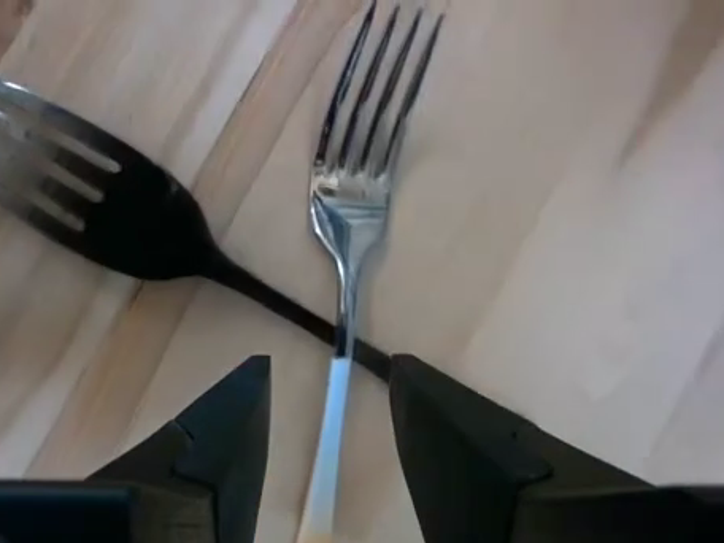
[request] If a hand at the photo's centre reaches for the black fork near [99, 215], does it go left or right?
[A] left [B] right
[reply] [A]
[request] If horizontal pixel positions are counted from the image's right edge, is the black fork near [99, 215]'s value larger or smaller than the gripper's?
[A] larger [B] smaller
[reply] [A]
